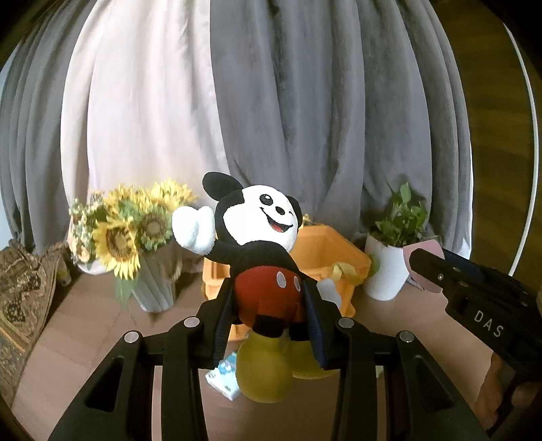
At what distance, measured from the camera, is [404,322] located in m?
0.356

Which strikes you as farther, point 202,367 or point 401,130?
point 401,130

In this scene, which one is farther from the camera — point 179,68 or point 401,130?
point 401,130

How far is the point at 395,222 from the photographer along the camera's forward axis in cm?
40.0

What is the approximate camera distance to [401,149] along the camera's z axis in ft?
1.311

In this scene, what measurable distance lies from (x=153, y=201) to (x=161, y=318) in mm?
242

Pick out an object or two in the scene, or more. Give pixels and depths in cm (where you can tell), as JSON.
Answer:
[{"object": "curtain", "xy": [305, 102], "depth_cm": 38.3}, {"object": "mouse plush", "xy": [261, 244], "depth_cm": 11.6}, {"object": "worktop", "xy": [85, 326]}]

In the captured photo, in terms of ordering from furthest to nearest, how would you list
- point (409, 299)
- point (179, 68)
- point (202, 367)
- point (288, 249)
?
point (409, 299) → point (179, 68) → point (288, 249) → point (202, 367)

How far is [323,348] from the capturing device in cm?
6.4

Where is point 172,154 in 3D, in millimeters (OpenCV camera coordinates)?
(-217, -170, 413)

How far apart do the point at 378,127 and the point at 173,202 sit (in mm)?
503

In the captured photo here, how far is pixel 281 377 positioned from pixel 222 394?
25.2cm

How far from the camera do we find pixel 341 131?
1.276ft

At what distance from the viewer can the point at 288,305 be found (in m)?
0.091

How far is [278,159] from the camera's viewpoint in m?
0.424

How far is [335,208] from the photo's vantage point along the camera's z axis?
473 mm

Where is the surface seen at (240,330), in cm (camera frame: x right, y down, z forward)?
(-5.1, 17.9, 33.9)

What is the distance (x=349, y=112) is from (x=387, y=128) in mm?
132
